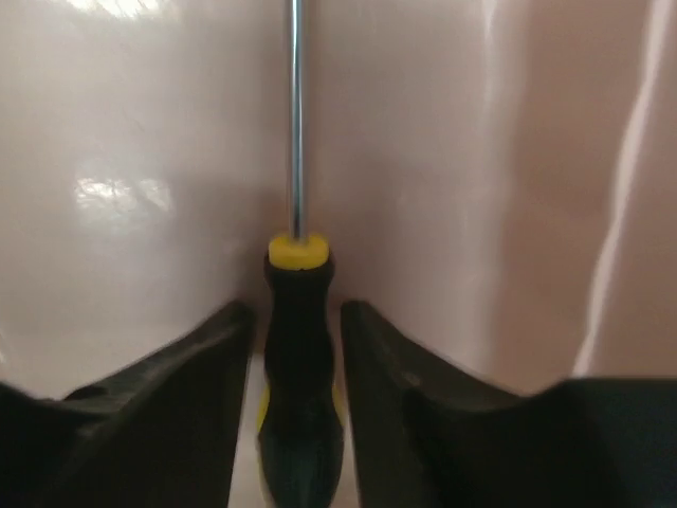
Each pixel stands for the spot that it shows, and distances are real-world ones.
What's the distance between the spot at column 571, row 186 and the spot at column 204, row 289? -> about 108 millimeters
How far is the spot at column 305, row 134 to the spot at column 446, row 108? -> about 41 millimeters
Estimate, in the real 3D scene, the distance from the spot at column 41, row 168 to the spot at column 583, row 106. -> about 142 millimeters
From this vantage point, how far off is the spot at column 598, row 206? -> about 121 millimeters
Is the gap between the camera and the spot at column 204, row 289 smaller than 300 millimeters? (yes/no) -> yes
